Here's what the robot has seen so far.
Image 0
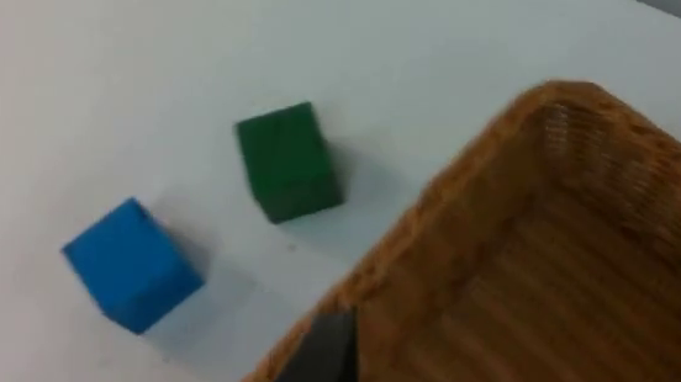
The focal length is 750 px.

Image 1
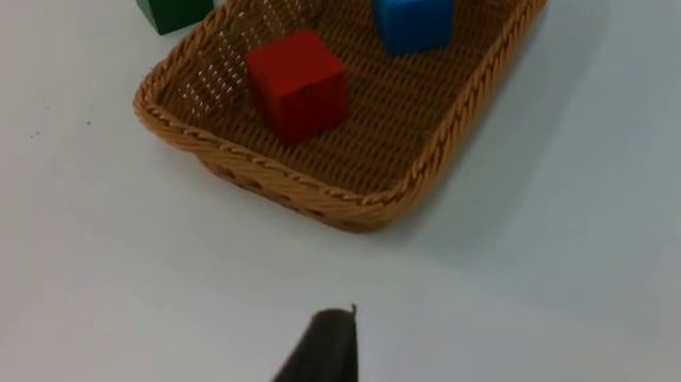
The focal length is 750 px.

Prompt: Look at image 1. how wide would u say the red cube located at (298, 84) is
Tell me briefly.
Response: 6.4 cm wide.

